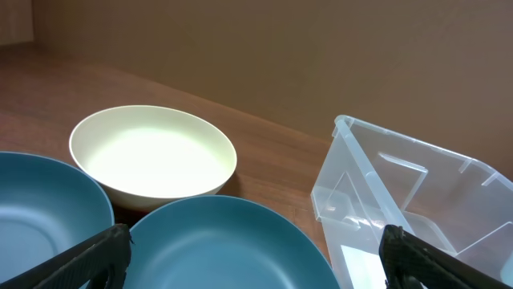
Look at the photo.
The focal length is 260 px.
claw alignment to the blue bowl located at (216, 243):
4.4 centimetres to the left; 15.1 centimetres down
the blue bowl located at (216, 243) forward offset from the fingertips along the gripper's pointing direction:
13.8 centimetres
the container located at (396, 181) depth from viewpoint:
44.7 centimetres
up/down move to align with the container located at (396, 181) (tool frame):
18.0 centimetres down
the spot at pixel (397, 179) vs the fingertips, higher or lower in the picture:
higher
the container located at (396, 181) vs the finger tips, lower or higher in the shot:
higher
